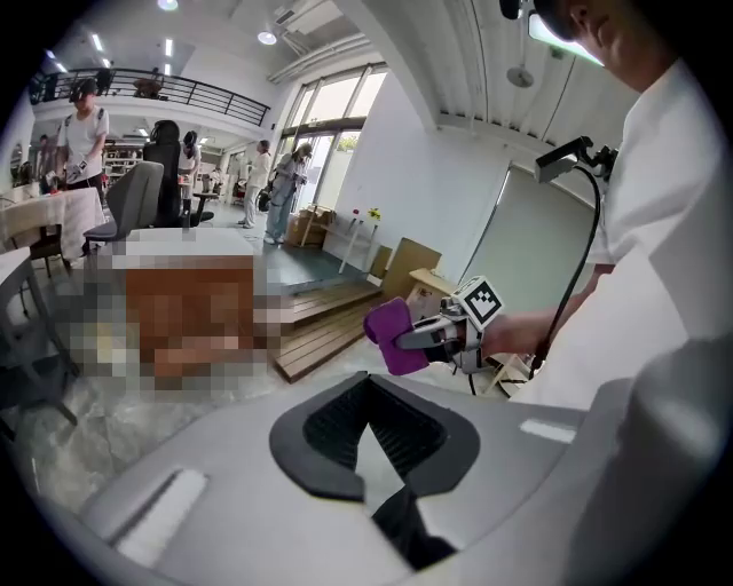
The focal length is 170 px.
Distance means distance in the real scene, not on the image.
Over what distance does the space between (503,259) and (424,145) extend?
2.006 meters

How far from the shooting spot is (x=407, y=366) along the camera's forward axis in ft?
0.925

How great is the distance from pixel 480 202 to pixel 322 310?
2359 mm

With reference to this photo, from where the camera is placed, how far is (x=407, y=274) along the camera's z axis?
2.534 metres

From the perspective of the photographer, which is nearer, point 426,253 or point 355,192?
point 426,253

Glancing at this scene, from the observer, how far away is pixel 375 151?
8.171ft

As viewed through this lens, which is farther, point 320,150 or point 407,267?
point 320,150

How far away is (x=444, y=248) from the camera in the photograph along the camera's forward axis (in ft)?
7.284

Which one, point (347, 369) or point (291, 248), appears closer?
point (347, 369)

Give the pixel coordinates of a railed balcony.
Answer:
(149, 82)

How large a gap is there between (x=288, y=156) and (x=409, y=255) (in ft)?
7.607

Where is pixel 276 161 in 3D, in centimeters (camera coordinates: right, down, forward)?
(-273.9, -400.2, 426.5)

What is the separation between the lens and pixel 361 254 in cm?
271.7

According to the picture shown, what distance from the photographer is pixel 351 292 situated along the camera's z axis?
2.180m

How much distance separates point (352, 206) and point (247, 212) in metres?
2.064

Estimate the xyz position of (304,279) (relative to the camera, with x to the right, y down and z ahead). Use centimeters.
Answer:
(-65.8, -12.1, 179.8)

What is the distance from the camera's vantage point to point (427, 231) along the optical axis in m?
2.306

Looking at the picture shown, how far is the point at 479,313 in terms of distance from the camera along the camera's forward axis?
0.233 meters
